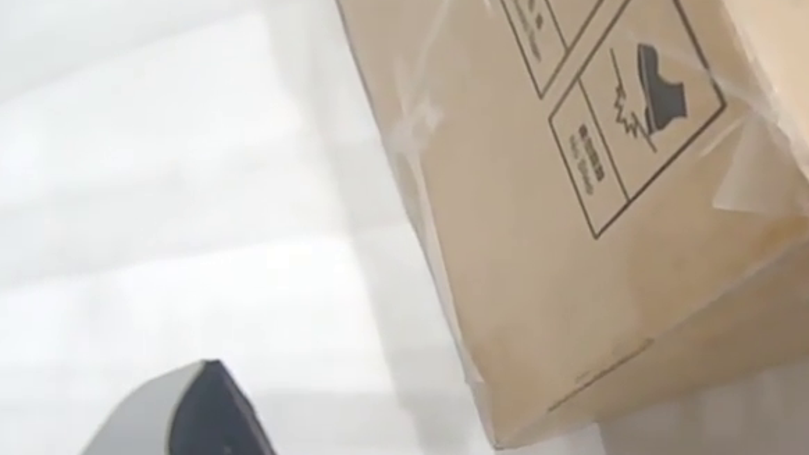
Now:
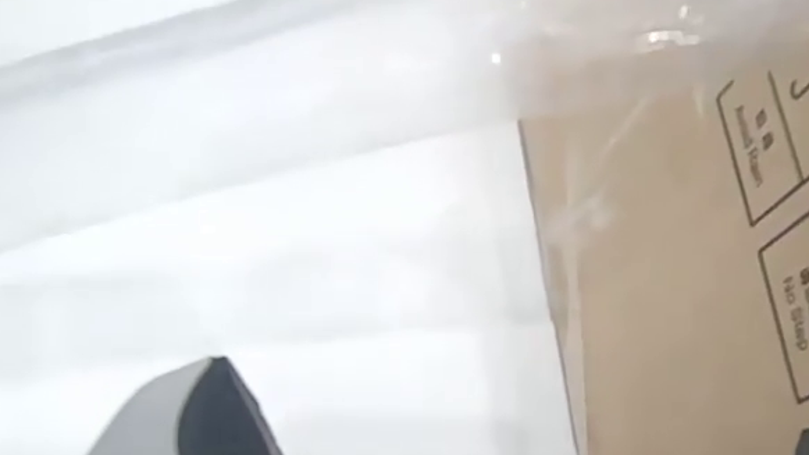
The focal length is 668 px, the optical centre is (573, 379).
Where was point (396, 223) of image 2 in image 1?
[252, 151]
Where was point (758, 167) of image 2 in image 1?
[536, 46]
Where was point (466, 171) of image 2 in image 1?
[312, 97]
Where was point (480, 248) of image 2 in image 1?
[336, 166]
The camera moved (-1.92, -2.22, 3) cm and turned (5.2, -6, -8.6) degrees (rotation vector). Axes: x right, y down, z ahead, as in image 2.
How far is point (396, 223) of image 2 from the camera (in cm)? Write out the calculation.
In image 1: (252, 151)
Lens distortion: too large to triangulate
Estimated depth ≈ 22.4 cm
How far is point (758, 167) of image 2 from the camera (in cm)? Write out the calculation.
In image 1: (536, 46)
Lens distortion: small
Without the rotation = (536, 46) rotated by (-5.2, 6, 8.6) degrees = (650, 121)
Disparity in x = 650 - 758 = -108 px
Pixels from centre = 650 - 573 = 77 px
Depth = (focal length × move right - pixels from centre × move ahead) / disparity = (668 × (-1.92) - 77 × 3) / (-108) = (-1282.56 - 231) / (-108) = -1513.56 / (-108) = 14.0 cm
